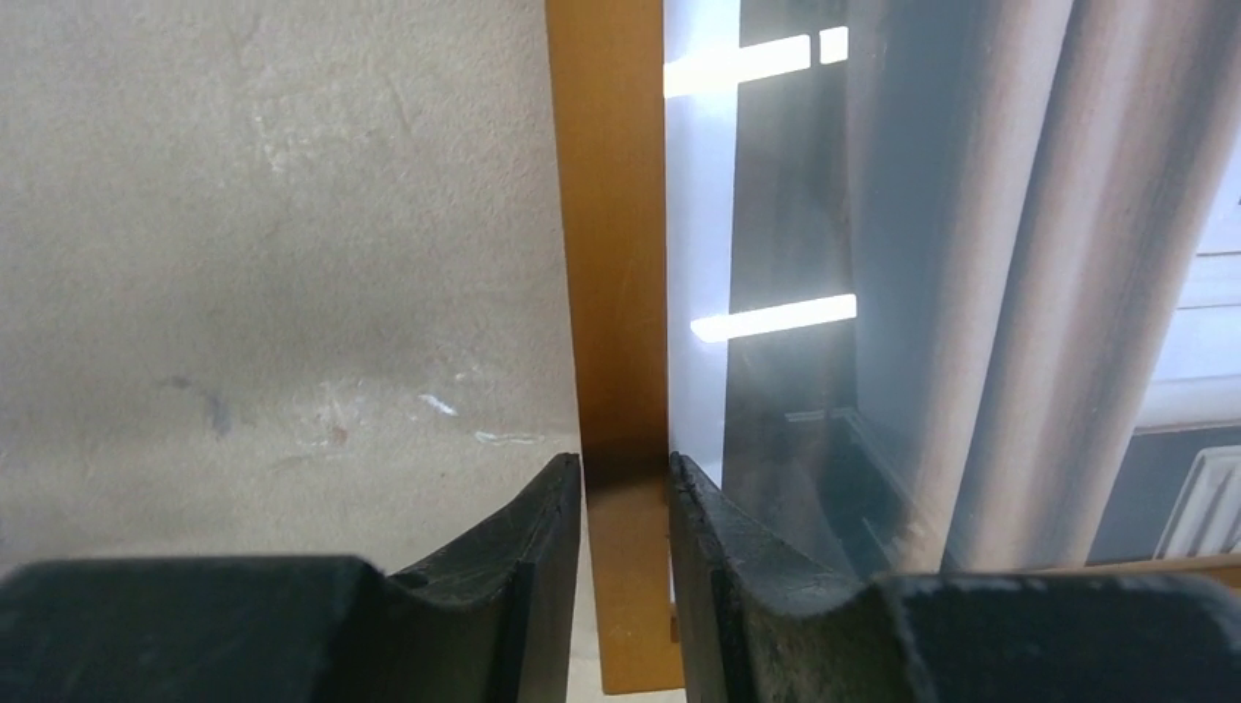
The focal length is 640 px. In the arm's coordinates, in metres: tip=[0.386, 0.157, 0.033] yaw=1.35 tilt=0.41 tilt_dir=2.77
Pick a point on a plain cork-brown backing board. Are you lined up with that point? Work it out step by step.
Plain cork-brown backing board: at (605, 32)
Where the gripper would land: (624, 472)
Offset right in the picture: about -0.003 m
Offset up in the picture: about 0.092 m
Picture right, in the arm's axes = (cos(yaw), sin(yaw)) = (cos(1.35), sin(1.35)) = (0.219, 0.976)
Picture up, in the arm's axes = (-sin(yaw), cos(yaw)) = (-0.976, 0.219)
Move = offset right * picture right + offset up * picture up = -0.003 * (0.219, 0.976) + 0.092 * (-0.976, 0.219) = (-0.090, 0.017) m
New position = tip + move = (0.386, 0.157) + (-0.090, 0.017) = (0.296, 0.174) m
Distance to move = sqrt((-0.090)^2 + 0.017^2) = 0.092 m
Lined up (within 0.02 m)? 0.092 >= 0.02, so no
